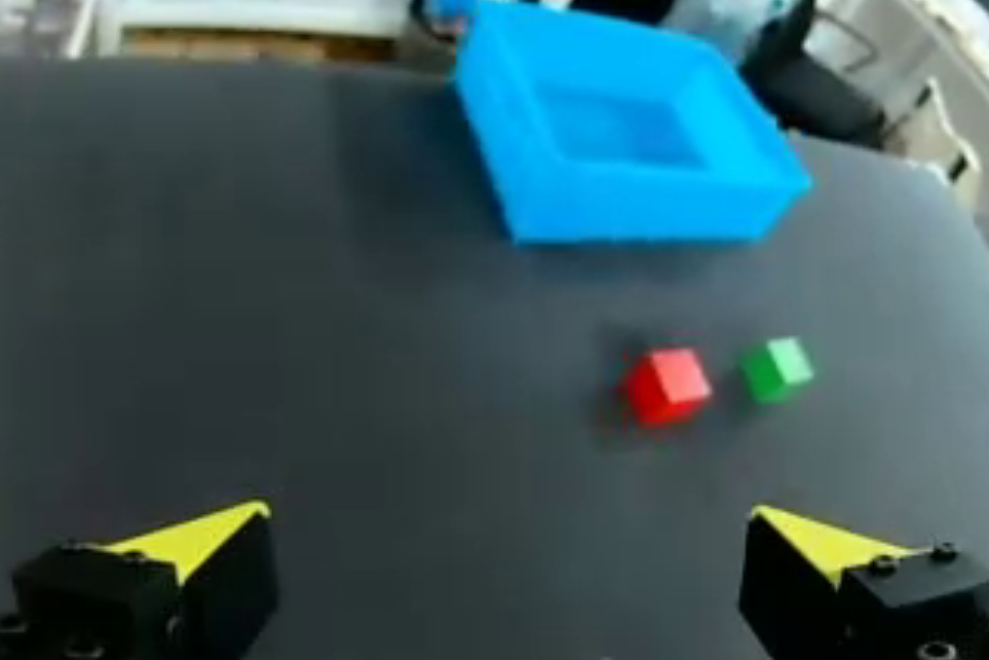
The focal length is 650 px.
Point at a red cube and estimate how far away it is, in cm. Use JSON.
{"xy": [670, 387], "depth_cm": 33.6}
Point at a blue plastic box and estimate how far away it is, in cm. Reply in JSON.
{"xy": [620, 131], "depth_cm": 50.9}
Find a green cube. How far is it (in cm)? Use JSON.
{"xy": [777, 368], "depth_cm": 37.8}
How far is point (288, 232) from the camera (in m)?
0.333
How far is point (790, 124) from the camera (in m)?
1.486
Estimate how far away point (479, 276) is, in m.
0.368
